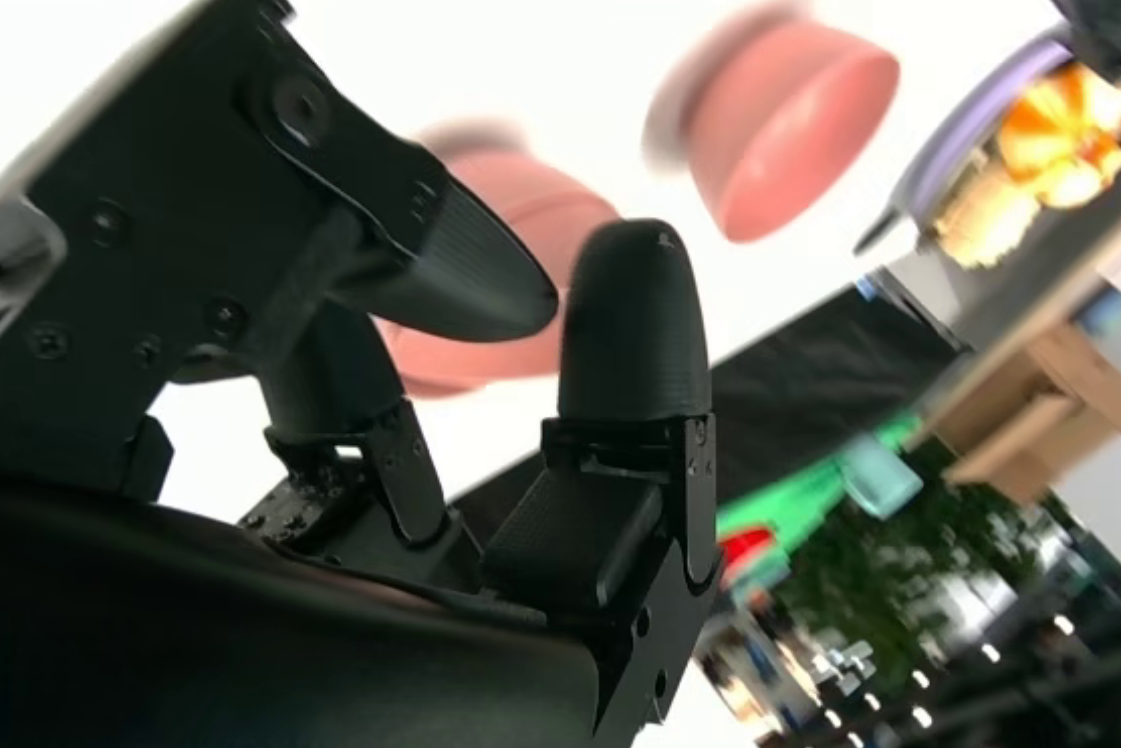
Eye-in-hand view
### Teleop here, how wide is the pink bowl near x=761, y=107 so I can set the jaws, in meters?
0.098

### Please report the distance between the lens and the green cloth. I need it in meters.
1.100

